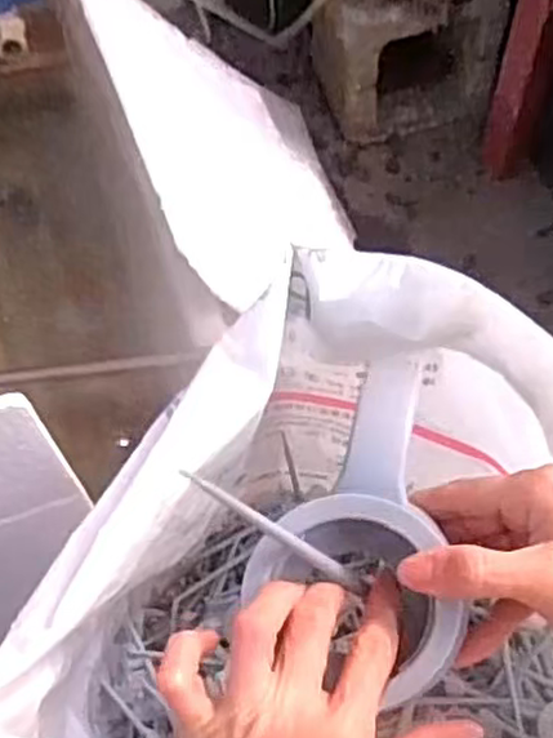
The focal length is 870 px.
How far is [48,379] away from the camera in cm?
98.2

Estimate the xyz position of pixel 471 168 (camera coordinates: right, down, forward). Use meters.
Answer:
(0.267, -0.261, 1.250)

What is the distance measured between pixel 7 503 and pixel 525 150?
0.86 meters

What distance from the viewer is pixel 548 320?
1.12 metres

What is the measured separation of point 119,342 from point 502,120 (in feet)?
1.86

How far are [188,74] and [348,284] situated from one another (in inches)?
26.22

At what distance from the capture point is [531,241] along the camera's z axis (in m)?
1.16

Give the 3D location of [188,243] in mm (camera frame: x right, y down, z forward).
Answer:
(-77, -107, 834)

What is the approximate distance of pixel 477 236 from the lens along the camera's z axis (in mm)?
1167

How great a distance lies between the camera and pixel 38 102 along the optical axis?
1155mm

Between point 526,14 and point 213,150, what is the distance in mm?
389

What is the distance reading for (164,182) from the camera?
866 millimetres

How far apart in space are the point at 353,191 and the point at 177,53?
300 millimetres

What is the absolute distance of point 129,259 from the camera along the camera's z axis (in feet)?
3.57

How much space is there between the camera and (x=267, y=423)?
25.98 inches

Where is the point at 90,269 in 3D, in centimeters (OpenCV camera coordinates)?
(-21.8, -10.9, 109.4)

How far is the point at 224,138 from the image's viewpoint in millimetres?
1079
